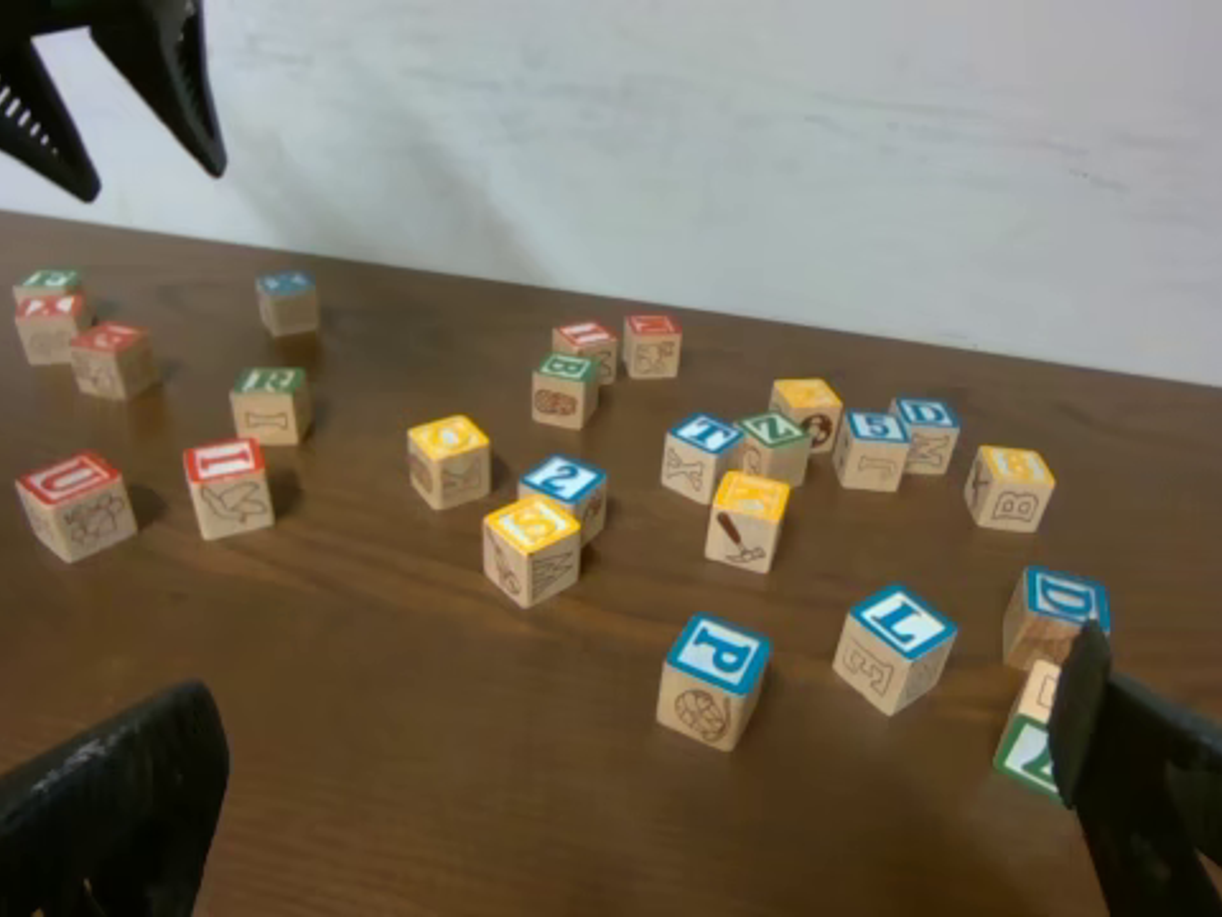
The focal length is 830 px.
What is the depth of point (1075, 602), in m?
0.33
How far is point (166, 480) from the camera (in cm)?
39.4
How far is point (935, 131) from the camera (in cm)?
53.0
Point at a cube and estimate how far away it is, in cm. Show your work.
Position in the image: (711, 683)
Edge pixels: (690, 738), (733, 624)
Apparent size = √((733 − 690)² + (738 − 624)²) = 122 px
Real size ≈ 4.3 cm
Distance from the camera = focal length × real size ÷ apparent size = 830 × 4.3 ÷ 122 = 29.3 cm
